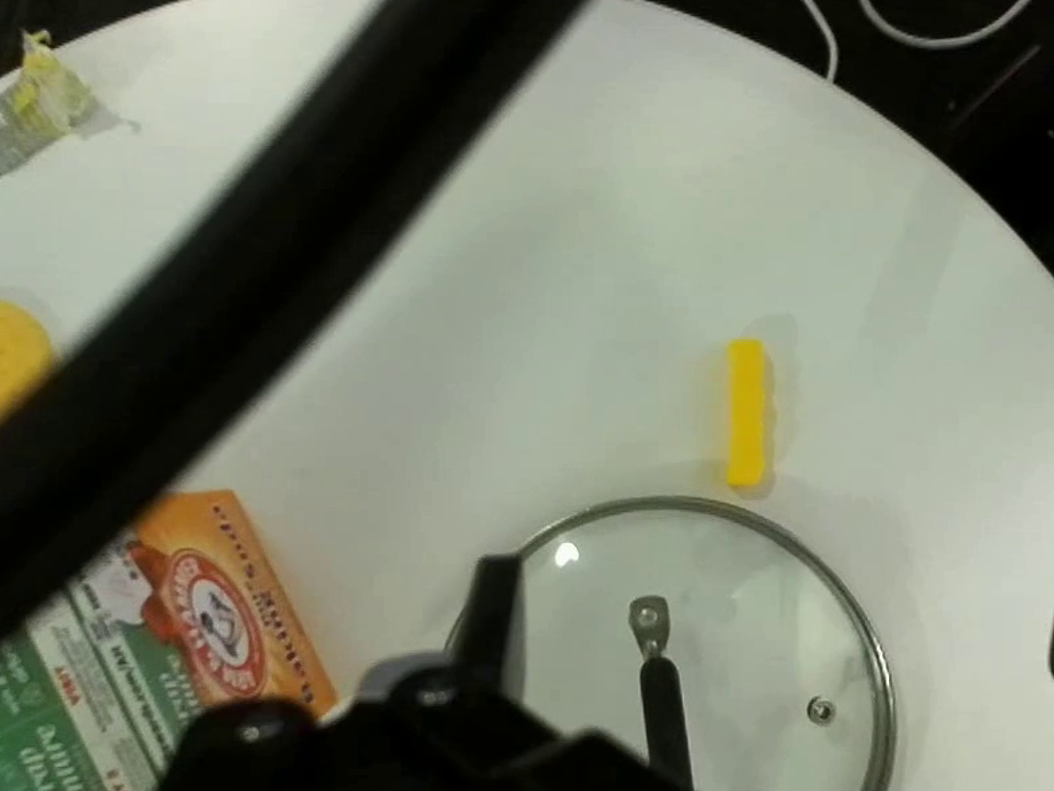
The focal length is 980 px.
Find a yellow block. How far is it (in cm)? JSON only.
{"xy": [746, 412], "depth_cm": 35.8}
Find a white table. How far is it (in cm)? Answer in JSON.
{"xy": [541, 333], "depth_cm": 36.7}
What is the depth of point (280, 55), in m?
0.361
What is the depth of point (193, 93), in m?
0.362
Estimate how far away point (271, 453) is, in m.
0.369
